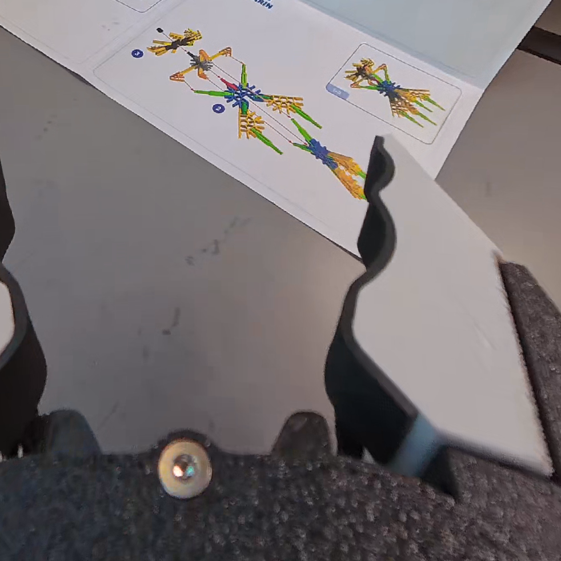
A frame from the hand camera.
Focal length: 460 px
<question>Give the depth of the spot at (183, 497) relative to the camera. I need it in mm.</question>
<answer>~57 mm.</answer>
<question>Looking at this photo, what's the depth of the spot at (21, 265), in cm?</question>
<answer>~18.3 cm.</answer>
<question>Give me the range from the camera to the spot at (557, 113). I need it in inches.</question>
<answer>~11.5 in.</answer>
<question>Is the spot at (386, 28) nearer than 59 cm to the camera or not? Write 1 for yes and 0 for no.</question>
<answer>1</answer>
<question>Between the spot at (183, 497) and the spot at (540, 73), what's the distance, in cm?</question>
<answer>~33.6 cm.</answer>
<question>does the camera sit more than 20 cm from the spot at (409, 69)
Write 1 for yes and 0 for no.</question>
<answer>1</answer>
